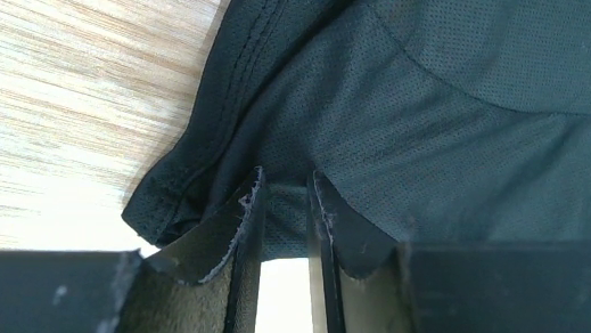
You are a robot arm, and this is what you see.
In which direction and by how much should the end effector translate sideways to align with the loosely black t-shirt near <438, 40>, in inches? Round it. 2 in right, approximately.
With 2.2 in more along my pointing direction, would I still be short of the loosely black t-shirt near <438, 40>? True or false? False
